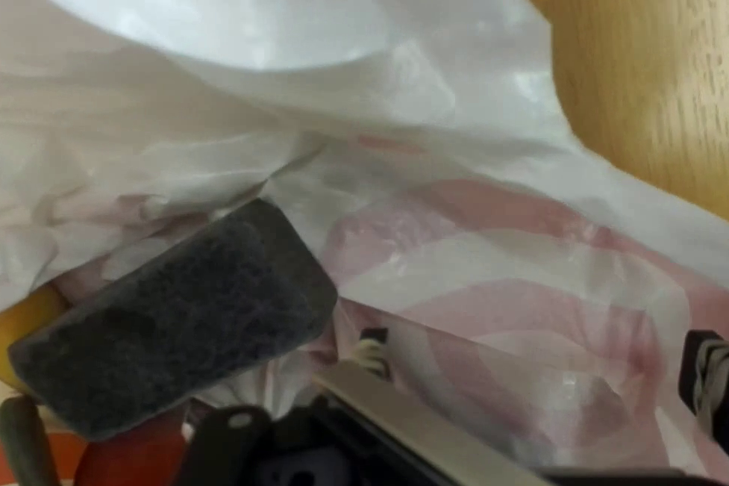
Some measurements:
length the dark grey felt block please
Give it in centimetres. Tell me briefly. Around 11.8 cm, longest side.
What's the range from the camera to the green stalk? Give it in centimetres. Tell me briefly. Estimated at 21.0 cm.
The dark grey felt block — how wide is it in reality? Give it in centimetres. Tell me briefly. Close to 4.9 cm.
